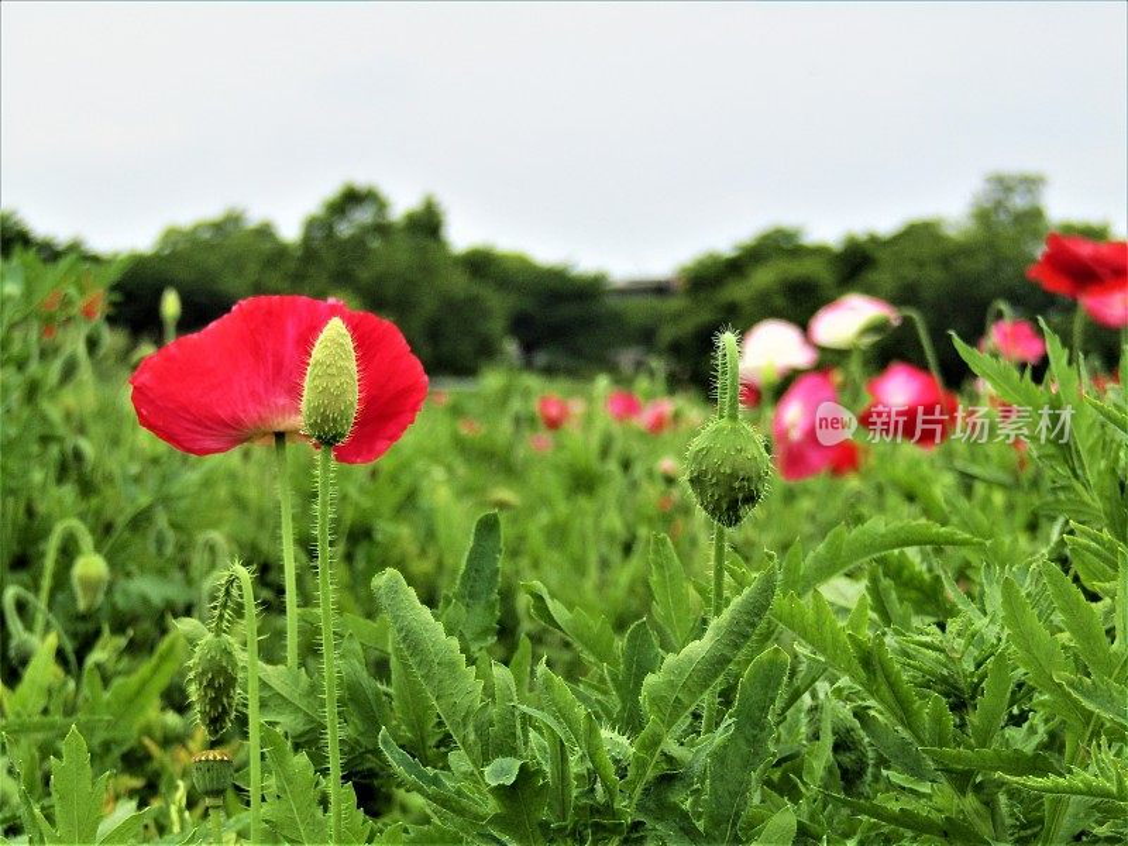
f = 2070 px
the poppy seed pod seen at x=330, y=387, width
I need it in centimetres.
Something like 1 centimetre.

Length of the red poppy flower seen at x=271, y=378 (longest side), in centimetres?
It measures roughly 7 centimetres.

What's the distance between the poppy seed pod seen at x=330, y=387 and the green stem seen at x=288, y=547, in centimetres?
About 4 centimetres, straight-line.

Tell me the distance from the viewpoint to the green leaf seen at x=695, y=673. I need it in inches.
Around 16 inches.

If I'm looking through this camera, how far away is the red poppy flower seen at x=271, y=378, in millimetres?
Somewhere near 489 millimetres.

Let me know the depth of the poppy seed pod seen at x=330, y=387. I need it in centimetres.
Roughly 43 centimetres from the viewpoint.

